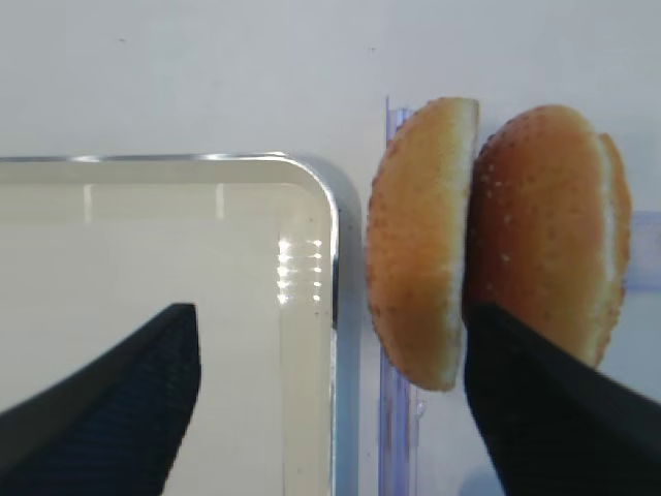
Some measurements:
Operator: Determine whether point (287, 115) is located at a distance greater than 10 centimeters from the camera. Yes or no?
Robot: Yes
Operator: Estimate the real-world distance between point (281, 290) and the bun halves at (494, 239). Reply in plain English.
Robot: The distance is about 12.0 centimeters.
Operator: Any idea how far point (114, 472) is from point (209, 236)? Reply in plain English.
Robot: Straight line: 17.1 centimeters.
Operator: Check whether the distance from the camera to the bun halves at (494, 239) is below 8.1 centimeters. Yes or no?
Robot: No
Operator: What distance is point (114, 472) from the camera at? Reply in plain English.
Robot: Its depth is about 7.9 centimeters.
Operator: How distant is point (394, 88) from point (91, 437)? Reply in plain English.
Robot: Close to 19.8 centimeters.
